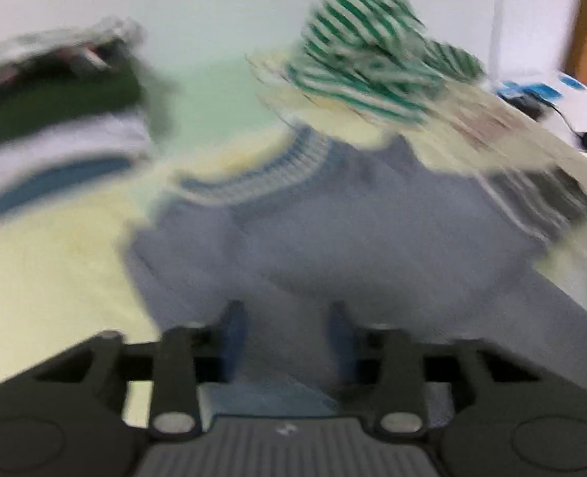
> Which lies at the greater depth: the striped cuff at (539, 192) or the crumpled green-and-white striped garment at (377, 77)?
The crumpled green-and-white striped garment
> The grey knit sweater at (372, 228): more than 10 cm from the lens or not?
Yes
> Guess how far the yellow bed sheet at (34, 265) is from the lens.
26.8 cm
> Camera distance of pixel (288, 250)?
27.3 cm
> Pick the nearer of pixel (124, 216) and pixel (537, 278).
Pixel (537, 278)
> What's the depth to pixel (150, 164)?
36.5 cm
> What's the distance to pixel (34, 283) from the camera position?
25.6 cm
